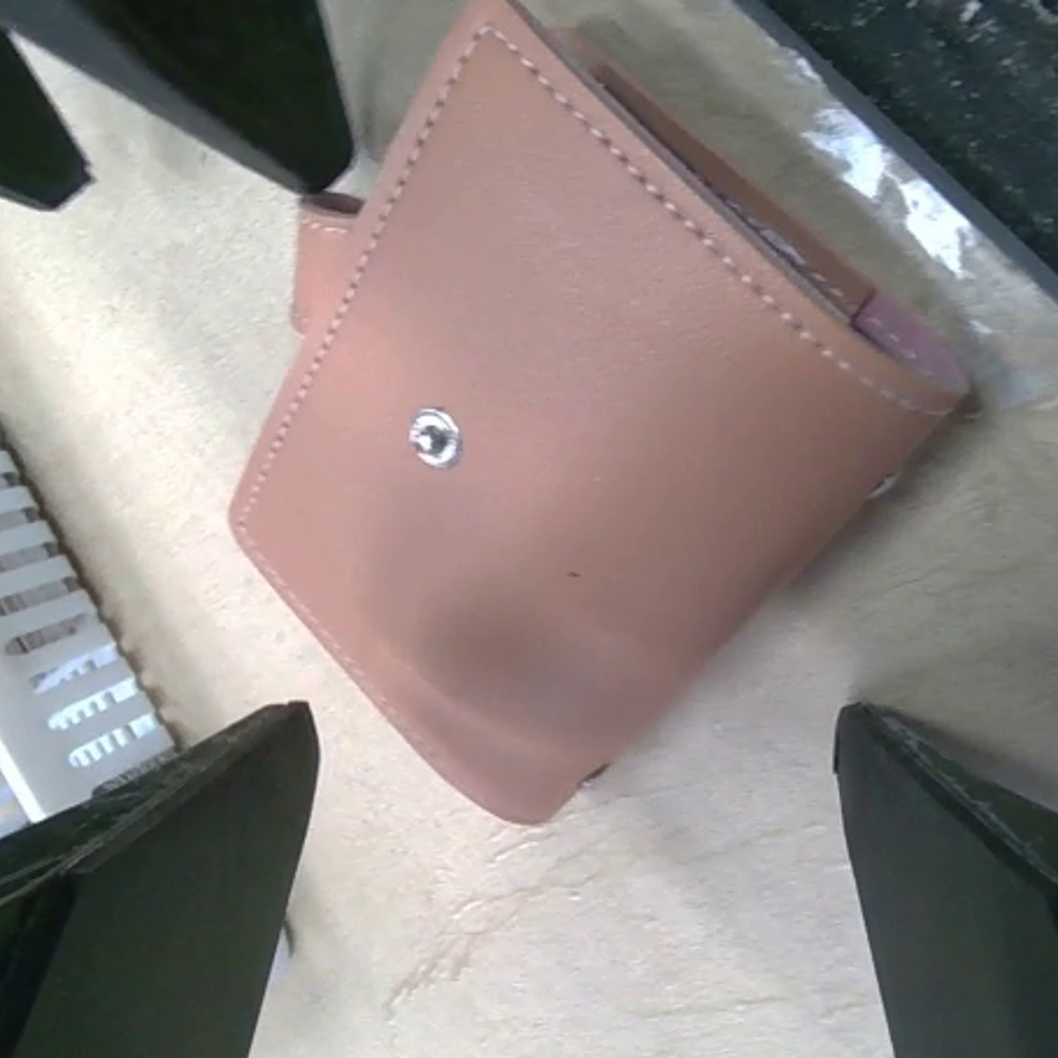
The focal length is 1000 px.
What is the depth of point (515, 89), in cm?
11.5
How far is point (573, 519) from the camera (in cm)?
13.5
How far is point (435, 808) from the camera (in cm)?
20.8
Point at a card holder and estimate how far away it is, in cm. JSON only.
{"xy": [608, 396], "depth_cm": 12.4}
